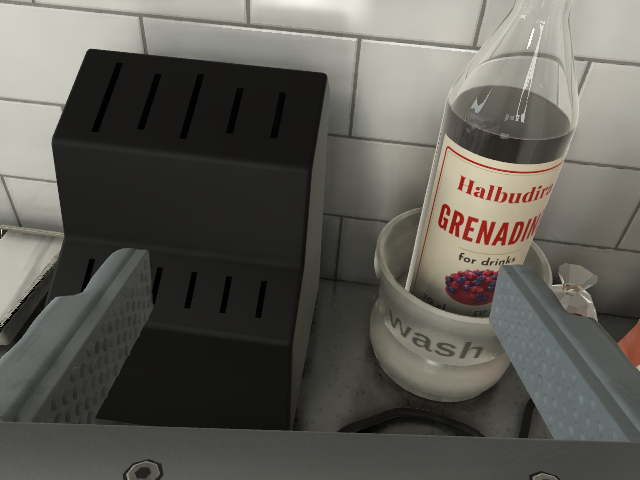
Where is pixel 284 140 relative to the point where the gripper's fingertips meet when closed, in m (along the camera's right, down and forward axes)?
(-0.021, -0.069, 0.137)

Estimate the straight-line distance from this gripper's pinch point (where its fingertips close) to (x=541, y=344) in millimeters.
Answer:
62

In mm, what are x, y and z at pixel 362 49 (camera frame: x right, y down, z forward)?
(29, -129, 368)

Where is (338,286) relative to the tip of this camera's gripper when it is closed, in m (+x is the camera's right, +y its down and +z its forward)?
(0.016, 0.029, 0.340)

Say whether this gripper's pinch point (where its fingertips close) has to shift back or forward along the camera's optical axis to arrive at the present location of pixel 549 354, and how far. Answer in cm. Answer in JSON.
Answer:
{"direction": "back", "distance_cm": 3.7}

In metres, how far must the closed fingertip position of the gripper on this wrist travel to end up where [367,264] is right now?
0.331

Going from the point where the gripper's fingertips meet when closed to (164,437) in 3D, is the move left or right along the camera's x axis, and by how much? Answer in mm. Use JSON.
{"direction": "left", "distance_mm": 22}

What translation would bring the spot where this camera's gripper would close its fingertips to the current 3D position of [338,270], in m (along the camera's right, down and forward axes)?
(0.016, 0.014, 0.338)

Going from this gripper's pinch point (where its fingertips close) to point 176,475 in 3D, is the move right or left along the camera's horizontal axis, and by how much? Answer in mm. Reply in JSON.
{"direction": "left", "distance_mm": 19}

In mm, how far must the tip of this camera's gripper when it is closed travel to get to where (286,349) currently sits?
154

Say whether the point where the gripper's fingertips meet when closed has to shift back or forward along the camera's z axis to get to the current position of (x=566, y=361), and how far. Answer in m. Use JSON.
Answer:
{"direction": "back", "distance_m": 0.045}

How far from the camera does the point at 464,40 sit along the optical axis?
0.356 m

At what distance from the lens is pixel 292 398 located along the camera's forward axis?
1.157 feet

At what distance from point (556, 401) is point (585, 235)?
0.361m

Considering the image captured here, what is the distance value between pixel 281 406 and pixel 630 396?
10.49 inches

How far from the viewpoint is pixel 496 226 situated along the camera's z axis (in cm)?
31.4

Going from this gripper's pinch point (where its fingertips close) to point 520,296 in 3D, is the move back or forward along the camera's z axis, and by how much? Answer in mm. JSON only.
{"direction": "back", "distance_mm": 19}

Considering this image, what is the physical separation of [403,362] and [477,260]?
0.107m

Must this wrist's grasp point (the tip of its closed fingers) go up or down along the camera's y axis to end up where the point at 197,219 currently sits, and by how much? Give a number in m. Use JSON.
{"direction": "up", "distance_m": 0.026}

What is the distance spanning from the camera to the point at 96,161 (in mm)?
304
